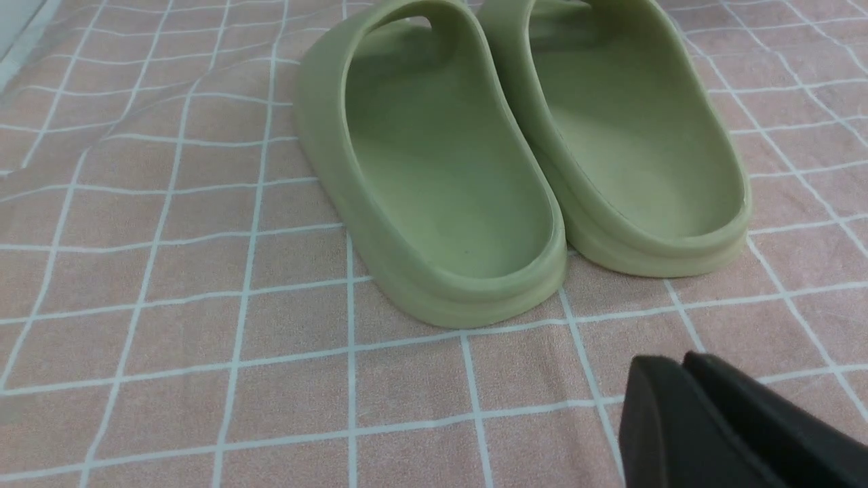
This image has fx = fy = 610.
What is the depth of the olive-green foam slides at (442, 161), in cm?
29.9
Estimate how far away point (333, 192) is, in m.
0.305
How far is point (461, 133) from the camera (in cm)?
33.0
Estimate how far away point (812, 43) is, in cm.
41.8
